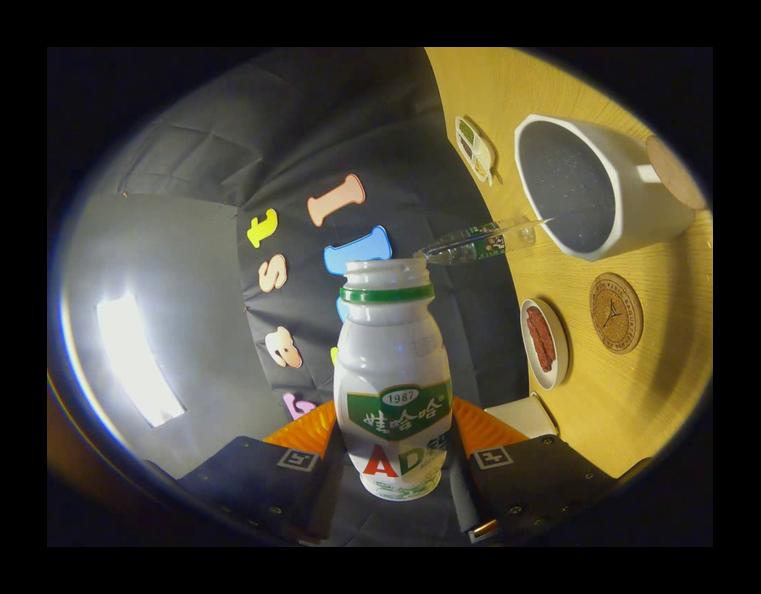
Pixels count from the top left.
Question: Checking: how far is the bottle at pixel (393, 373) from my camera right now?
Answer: Somewhere near 8cm.

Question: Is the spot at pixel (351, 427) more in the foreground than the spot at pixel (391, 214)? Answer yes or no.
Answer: Yes

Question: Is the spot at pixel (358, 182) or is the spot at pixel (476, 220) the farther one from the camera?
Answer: The spot at pixel (358, 182) sits farther back.

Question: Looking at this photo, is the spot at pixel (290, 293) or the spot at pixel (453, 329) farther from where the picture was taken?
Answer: The spot at pixel (290, 293) is deeper.

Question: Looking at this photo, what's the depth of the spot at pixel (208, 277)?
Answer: 110cm, roughly.

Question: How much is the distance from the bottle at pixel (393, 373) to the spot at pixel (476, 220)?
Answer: Close to 69cm.

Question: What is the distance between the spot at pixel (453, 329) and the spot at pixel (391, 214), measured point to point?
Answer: My estimate is 49cm.

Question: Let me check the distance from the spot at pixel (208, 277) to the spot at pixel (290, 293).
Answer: Best guess: 68cm.

